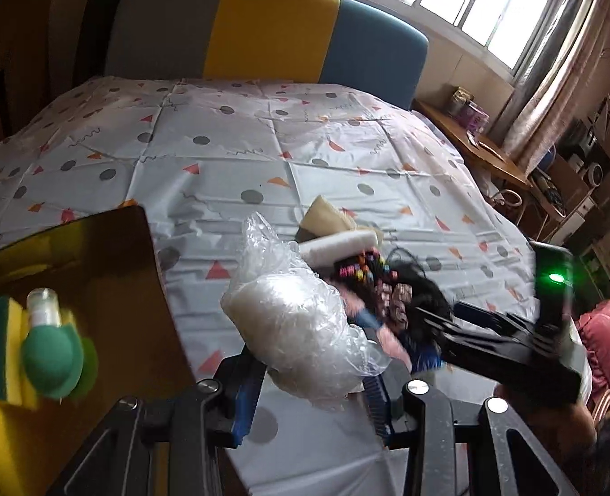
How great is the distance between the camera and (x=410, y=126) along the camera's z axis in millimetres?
624

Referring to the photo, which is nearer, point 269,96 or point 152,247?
point 152,247

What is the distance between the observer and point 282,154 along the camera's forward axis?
0.459 meters

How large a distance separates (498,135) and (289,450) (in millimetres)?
1868

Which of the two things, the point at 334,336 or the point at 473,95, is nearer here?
the point at 334,336

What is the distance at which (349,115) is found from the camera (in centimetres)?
60.4

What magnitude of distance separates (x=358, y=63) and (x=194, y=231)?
0.819 meters

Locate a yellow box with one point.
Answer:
(71,306)

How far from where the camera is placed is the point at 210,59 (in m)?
0.677

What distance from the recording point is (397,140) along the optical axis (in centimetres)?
56.3

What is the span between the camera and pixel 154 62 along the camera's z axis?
630 mm

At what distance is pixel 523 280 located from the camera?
1.455 feet

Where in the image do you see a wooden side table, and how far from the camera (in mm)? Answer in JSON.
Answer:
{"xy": [499, 164], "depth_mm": 899}

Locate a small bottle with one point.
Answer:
(51, 351)

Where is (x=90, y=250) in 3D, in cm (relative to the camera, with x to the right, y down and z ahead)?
(-22.5, 0.0, 22.5)

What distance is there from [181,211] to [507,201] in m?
1.292

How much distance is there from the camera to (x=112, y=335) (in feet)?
0.637

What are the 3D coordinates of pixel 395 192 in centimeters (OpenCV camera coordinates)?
(16.4, -10.2, 47.5)

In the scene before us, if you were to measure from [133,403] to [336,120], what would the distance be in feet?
2.084

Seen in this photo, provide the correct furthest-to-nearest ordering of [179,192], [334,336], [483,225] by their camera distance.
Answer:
[483,225]
[179,192]
[334,336]
